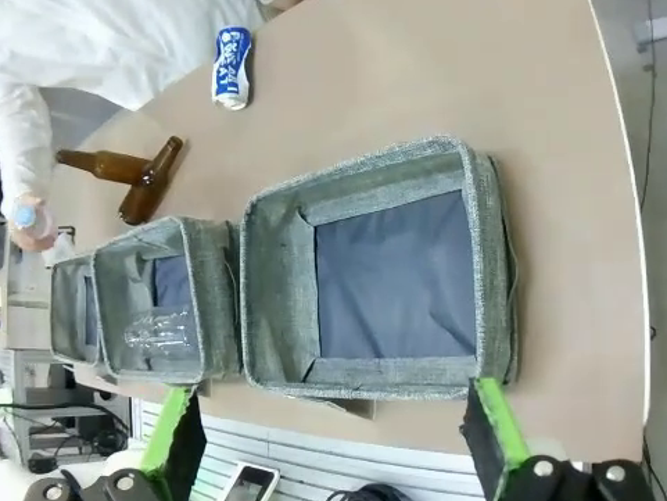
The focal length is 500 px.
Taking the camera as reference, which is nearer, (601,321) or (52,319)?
(601,321)

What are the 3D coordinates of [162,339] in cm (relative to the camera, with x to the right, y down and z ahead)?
(-27.1, 14.1, 75.6)

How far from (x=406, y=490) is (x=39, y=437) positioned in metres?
2.287

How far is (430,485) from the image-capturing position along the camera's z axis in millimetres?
621

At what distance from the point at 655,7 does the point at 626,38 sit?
14.6cm

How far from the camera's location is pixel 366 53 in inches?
23.12

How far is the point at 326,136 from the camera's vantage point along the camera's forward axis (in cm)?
61.6

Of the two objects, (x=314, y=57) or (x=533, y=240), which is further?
(x=314, y=57)

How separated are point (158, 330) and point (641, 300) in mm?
675

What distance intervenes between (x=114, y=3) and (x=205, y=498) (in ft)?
3.247

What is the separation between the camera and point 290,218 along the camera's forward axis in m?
0.609

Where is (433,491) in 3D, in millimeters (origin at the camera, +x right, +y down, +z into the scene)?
(136, 326, 616)

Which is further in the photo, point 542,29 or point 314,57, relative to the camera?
point 314,57

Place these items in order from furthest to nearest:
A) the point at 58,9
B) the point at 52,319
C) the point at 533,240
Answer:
1. the point at 52,319
2. the point at 58,9
3. the point at 533,240

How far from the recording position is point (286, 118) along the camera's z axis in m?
0.672

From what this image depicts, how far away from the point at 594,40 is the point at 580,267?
0.703 ft

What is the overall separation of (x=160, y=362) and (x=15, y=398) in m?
1.800

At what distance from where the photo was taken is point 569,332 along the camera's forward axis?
0.402 m

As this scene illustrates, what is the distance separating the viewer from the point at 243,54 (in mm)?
719

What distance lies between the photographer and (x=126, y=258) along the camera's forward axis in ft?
2.681

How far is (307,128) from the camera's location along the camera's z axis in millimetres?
643

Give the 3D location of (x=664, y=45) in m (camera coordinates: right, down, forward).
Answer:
(0.971, -0.599, 1.153)

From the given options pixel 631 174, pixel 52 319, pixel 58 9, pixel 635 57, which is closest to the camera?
pixel 631 174
